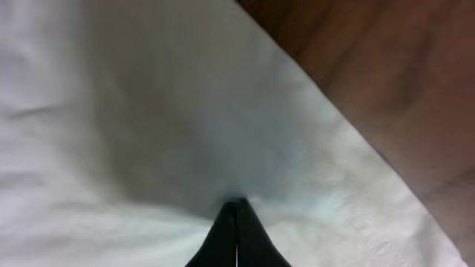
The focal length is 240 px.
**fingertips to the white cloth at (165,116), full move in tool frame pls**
25 mm to the left; 41 mm up; 8 mm forward

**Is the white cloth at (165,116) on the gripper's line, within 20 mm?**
no

